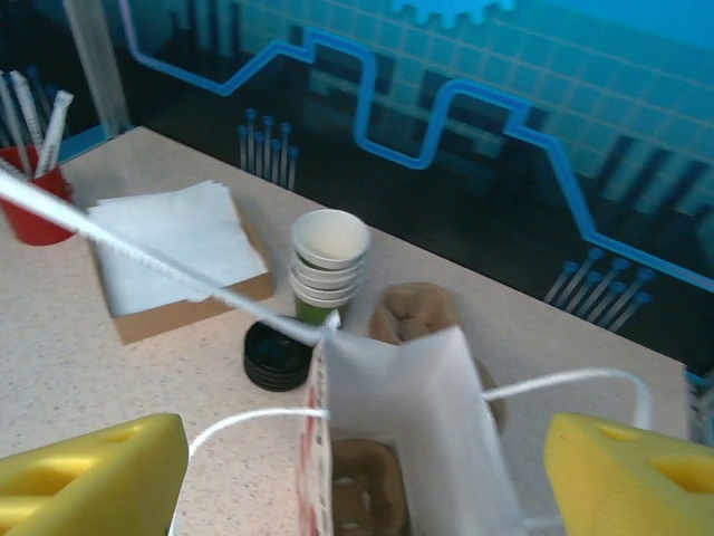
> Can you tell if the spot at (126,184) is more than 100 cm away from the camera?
No.
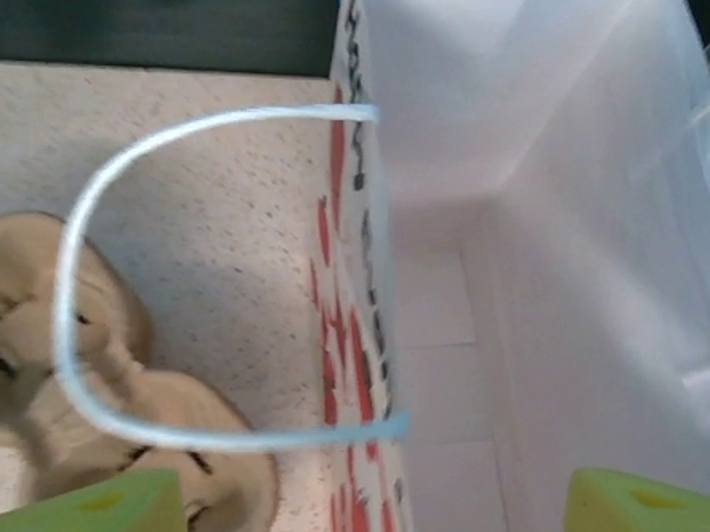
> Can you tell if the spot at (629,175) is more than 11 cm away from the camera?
Yes.
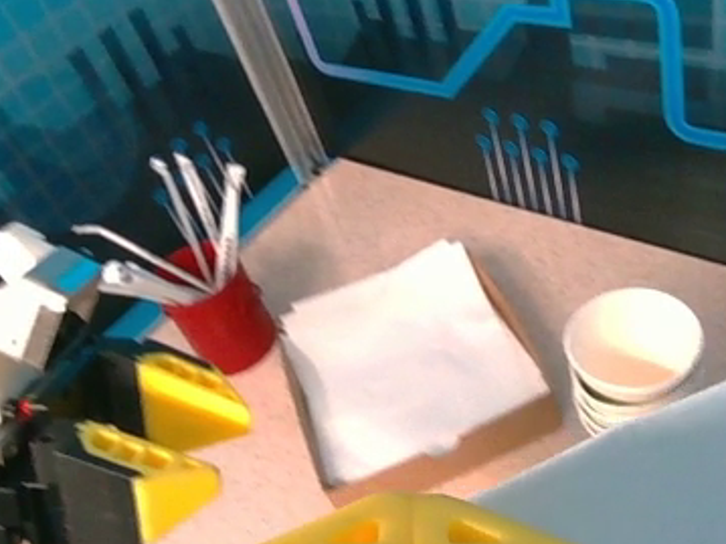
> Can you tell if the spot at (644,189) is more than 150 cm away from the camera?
No.
